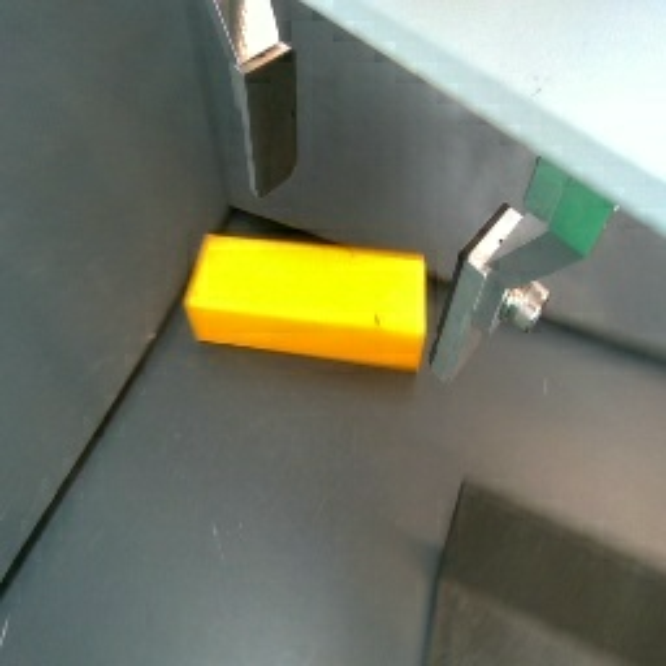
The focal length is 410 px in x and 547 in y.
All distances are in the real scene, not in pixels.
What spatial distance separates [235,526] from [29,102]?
22.0 centimetres

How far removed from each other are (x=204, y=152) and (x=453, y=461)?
248 mm

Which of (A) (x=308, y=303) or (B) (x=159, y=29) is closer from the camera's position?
(A) (x=308, y=303)

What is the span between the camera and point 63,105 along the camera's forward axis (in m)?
0.25

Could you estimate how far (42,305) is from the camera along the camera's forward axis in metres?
0.23

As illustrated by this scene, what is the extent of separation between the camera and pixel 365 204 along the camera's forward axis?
0.30 metres

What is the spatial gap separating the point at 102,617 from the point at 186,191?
0.697ft

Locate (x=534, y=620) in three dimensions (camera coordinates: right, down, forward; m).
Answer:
(0.100, 0.102, 0.192)

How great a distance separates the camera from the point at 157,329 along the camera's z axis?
27.7 centimetres

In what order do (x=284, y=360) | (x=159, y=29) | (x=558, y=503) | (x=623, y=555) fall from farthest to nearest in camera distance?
(x=159, y=29)
(x=284, y=360)
(x=558, y=503)
(x=623, y=555)

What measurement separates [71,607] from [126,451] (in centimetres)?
6.5

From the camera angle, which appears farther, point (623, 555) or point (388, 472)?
point (388, 472)

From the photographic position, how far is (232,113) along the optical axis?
31.8 cm

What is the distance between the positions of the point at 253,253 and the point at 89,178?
108 millimetres

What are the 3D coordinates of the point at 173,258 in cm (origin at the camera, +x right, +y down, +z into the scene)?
(-10.8, -4.1, 28.9)

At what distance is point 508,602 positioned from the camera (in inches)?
7.67

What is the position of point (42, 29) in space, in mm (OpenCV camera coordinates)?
(-171, -140, 246)

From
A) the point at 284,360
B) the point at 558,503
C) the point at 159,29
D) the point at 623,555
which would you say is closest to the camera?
the point at 623,555

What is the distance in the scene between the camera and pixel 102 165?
26.1cm

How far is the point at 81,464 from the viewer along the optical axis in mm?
240

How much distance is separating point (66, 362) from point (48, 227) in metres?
0.06

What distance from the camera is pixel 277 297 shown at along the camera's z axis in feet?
0.84

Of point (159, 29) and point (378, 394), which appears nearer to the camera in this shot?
point (378, 394)
